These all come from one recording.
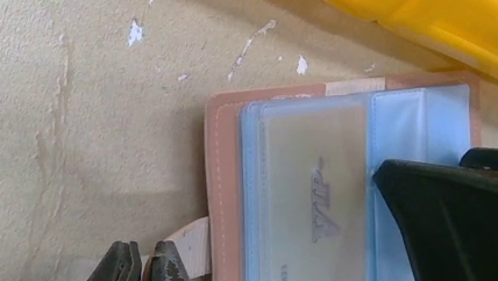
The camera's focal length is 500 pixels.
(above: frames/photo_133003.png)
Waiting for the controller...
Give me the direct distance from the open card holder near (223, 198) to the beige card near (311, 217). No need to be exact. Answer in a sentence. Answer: As the crow flies, the open card holder near (223, 198) to the beige card near (311, 217) is 4 cm.
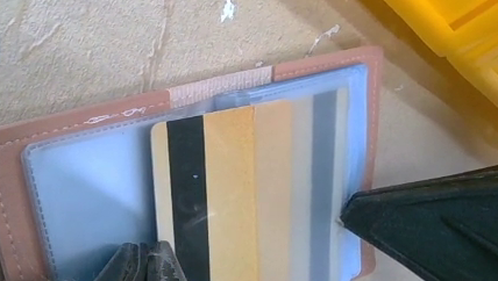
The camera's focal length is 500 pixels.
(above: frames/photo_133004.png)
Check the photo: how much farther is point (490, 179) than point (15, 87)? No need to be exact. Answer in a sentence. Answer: Measured from the camera, point (490, 179) sits behind point (15, 87) by 7 cm.
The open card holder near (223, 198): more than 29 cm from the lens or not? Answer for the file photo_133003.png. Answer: No
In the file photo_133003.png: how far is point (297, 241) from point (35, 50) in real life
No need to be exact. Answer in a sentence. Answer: Measured in 3D, the distance from point (35, 50) to point (297, 241) is 12 cm.
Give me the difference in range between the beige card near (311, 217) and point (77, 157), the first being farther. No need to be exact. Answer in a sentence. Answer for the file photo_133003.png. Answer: Relative to the camera, the beige card near (311, 217) is deeper than point (77, 157) by 4 cm.
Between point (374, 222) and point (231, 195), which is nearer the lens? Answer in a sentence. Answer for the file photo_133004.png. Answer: Between point (231, 195) and point (374, 222), the one that comes first in depth is point (231, 195).
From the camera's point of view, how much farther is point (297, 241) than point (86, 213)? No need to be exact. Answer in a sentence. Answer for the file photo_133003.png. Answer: From the camera, point (297, 241) is more distant than point (86, 213) by 3 cm.
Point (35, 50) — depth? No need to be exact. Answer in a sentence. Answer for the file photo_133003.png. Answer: Relative to the camera, point (35, 50) sits at a depth of 15 cm.
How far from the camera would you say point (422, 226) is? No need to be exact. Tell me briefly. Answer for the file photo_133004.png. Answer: The distance from the camera to point (422, 226) is 20 cm.
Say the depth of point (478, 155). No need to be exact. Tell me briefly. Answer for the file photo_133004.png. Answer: The camera sees point (478, 155) at a depth of 31 cm.
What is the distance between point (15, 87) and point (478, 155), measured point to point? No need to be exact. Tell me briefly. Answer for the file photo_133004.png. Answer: The distance separating point (15, 87) and point (478, 155) is roughly 27 cm.
